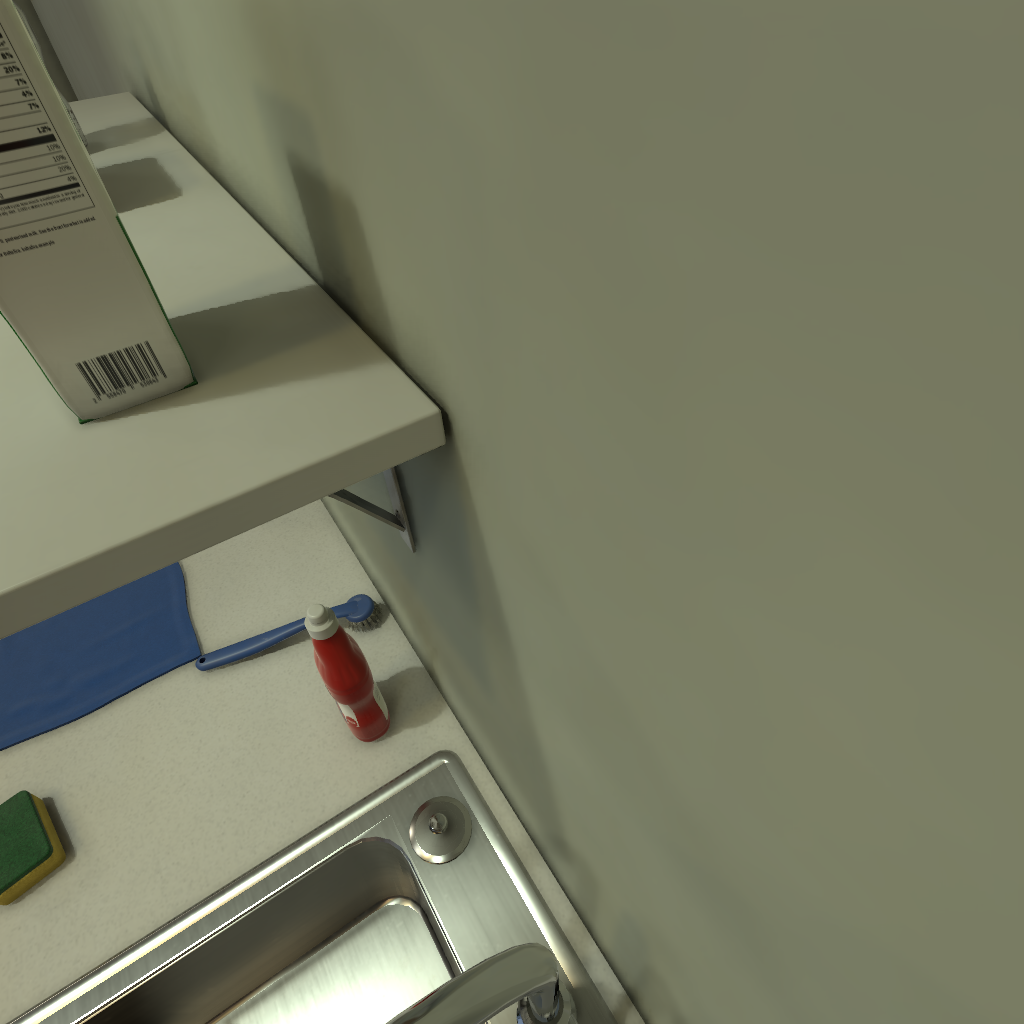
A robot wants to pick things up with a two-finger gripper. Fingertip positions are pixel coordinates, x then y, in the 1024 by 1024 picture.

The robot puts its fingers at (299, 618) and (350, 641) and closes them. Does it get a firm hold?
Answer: Yes

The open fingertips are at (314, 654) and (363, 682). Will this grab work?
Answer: No

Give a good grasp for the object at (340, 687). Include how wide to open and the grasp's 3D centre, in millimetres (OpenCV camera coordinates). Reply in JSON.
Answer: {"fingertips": [[299, 656], [341, 599]], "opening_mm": 73, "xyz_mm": [-194, 117, 627]}

